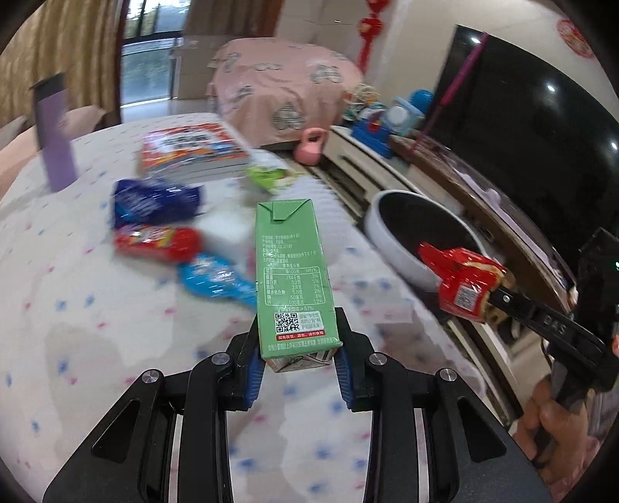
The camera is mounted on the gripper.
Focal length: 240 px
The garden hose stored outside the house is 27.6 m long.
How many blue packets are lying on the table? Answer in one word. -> Two
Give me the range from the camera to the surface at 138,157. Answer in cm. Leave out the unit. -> 32.6
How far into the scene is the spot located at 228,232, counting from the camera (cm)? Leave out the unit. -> 21.2
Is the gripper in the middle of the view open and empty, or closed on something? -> Closed on something
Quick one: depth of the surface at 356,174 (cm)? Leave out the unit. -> 123.0
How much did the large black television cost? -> I can't tell the television's price from a photo.
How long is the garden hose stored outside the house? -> The garden hose is 27.6 m long.
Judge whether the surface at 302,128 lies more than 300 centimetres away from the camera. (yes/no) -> No.
